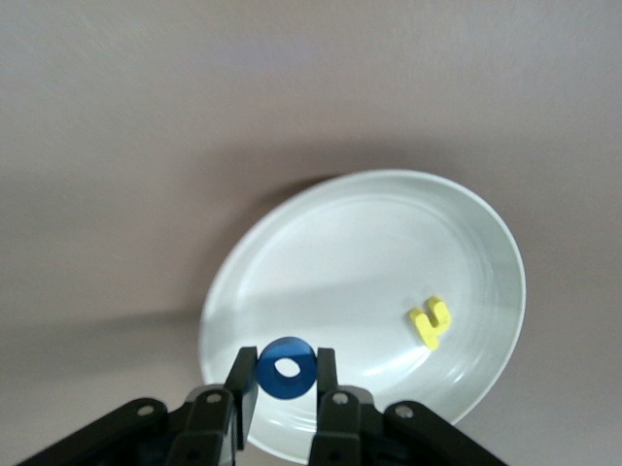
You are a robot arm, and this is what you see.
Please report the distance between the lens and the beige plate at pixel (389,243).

22.6 cm

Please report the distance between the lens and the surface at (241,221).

20.8 cm

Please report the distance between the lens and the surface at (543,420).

31.1 cm

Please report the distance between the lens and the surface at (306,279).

22.3 cm

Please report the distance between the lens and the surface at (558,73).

21.7 cm

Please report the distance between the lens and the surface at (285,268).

21.7 cm

